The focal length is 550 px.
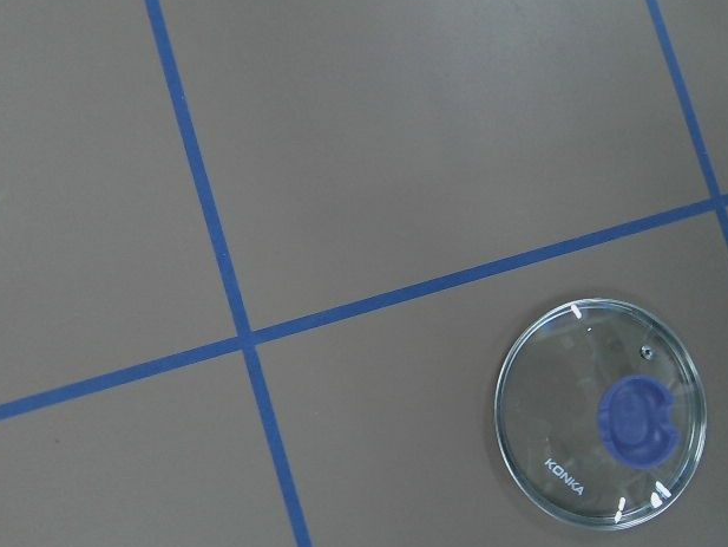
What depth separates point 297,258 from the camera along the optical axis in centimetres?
41.0

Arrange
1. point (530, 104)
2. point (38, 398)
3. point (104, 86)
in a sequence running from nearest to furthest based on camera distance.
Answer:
1. point (38, 398)
2. point (104, 86)
3. point (530, 104)

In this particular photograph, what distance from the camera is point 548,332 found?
0.429 metres

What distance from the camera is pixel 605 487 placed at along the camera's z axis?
421 millimetres

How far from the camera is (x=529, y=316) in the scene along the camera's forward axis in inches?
16.88

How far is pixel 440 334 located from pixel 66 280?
0.273 metres

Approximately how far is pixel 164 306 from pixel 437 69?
27.9 centimetres

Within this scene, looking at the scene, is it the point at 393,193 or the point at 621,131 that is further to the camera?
the point at 621,131

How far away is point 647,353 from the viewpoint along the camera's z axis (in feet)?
1.415

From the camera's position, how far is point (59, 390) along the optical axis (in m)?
0.380

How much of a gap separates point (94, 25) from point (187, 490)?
34.6 cm

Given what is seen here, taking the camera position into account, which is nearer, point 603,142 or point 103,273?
point 103,273

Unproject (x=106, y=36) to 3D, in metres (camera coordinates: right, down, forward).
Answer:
(-0.191, -0.176, 0.407)

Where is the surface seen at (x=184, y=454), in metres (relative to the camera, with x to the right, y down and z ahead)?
(-0.126, 0.127, 0.387)

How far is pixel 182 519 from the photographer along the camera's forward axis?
383mm

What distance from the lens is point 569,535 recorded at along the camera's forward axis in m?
0.416

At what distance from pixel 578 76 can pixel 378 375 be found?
296 millimetres

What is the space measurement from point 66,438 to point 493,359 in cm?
31.2

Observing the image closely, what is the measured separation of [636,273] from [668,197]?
71mm

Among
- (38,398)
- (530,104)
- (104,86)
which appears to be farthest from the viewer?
(530,104)

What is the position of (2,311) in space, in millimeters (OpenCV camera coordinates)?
(-250, 26, 380)

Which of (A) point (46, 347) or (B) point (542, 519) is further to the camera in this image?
(B) point (542, 519)

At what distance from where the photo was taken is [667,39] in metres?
0.468
